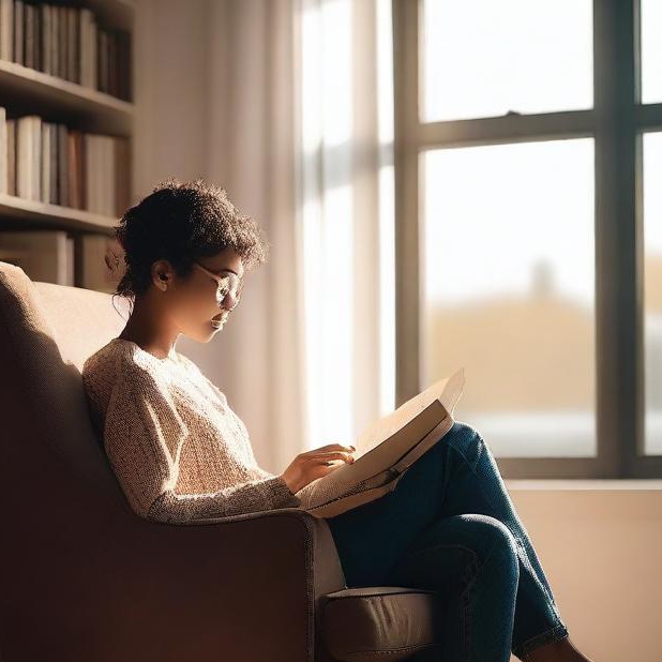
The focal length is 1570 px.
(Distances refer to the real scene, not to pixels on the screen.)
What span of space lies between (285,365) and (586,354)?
0.89 metres

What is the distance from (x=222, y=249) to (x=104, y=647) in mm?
714

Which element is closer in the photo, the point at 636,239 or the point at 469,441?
the point at 469,441

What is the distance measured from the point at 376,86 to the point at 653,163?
83 cm

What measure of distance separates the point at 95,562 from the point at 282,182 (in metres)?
1.86

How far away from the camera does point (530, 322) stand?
4.55 m

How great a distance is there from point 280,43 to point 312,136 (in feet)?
0.91

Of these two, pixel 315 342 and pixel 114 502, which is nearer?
pixel 114 502

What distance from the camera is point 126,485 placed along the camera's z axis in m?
2.59

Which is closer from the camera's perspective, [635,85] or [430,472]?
[430,472]

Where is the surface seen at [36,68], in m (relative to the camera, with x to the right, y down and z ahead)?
(-0.75, -0.67, 4.05)

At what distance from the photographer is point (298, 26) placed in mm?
4292

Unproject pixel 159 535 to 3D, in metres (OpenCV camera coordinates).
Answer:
(-0.28, 0.33, 2.56)

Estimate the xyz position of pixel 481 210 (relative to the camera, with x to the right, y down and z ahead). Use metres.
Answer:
(0.44, -0.35, 4.62)

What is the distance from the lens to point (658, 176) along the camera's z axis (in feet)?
14.6

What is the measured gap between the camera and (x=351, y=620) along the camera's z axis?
2445 mm

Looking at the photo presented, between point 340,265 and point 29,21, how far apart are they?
3.32 feet

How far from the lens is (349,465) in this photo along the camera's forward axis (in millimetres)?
2505

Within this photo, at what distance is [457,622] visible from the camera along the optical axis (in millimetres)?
2566

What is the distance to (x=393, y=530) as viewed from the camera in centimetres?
270

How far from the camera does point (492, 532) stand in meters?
2.60
